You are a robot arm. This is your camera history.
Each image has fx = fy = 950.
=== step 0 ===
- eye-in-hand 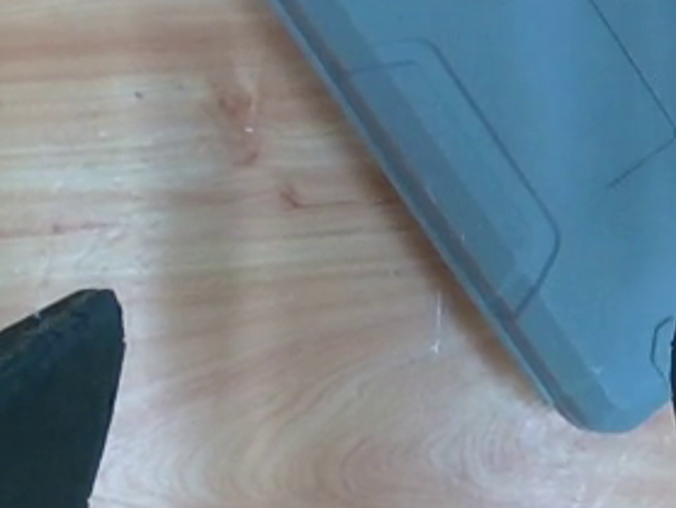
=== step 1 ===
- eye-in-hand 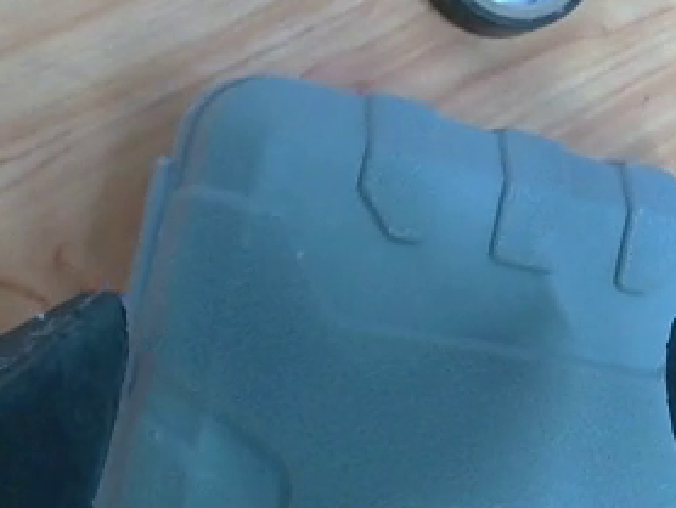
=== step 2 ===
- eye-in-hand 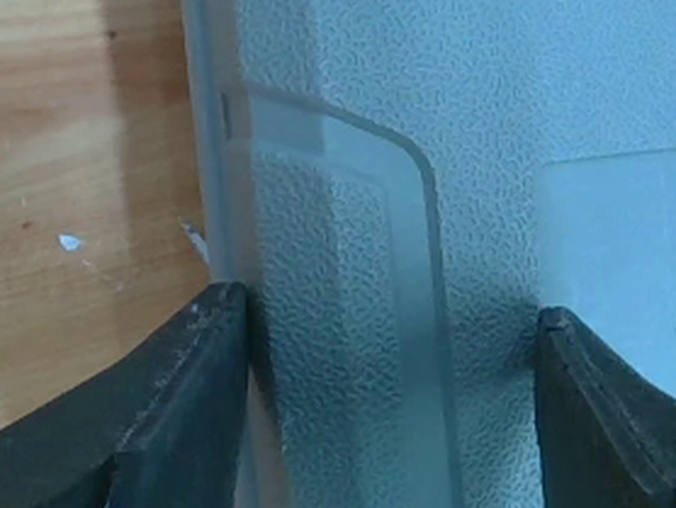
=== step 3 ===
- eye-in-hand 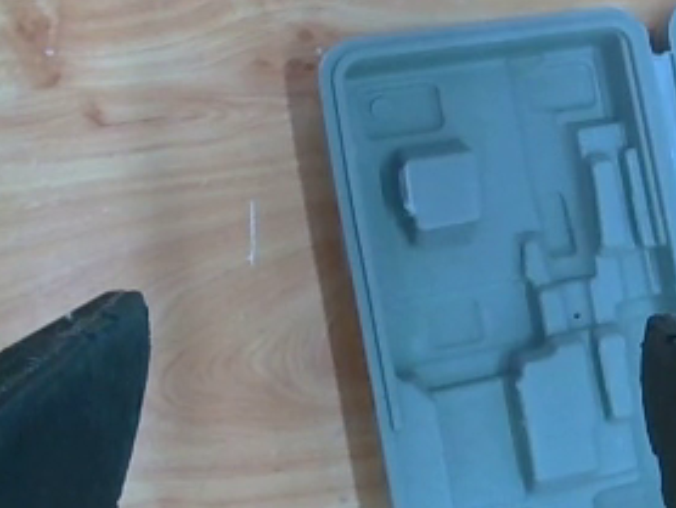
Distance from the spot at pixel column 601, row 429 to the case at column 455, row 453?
5.3 cm

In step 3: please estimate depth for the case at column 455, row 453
32.7 cm

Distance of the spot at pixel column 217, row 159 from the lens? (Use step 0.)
32.0 cm

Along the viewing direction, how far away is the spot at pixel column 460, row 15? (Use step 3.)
34.8 cm

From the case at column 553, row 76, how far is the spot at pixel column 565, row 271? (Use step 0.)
5.9 cm

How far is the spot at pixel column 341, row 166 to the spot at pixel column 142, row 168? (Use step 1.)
5.5 cm

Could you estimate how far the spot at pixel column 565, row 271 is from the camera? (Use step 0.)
28.2 cm

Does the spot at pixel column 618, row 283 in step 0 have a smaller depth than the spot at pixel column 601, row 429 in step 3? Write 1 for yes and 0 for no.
1

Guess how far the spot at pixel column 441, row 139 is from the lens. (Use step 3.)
33.3 cm

